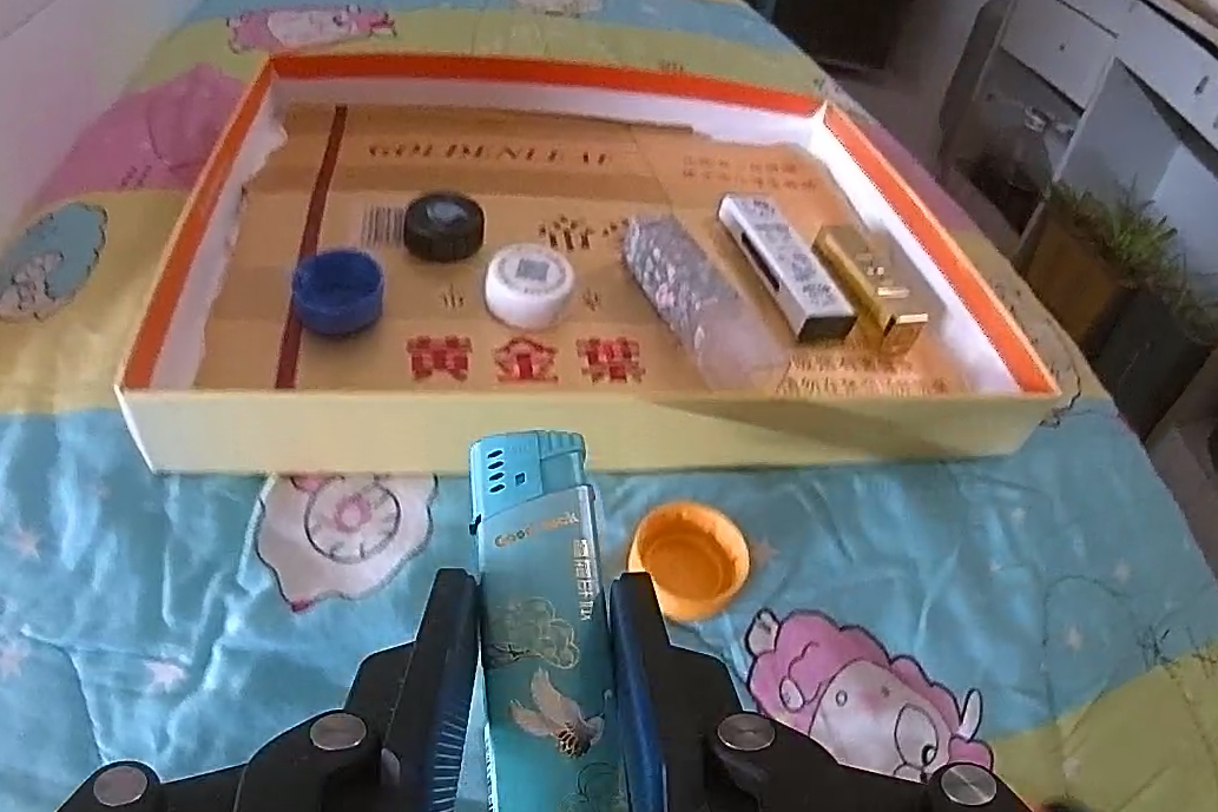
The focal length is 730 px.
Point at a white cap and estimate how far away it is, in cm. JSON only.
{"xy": [531, 286], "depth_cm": 23.6}
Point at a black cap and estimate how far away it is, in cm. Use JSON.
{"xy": [446, 224], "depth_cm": 25.4}
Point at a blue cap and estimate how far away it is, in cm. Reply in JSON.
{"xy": [340, 292], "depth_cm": 22.5}
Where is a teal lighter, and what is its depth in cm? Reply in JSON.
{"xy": [552, 634], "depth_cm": 11.7}
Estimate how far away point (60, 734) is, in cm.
13.0
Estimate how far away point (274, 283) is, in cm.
24.0
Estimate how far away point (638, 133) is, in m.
0.36
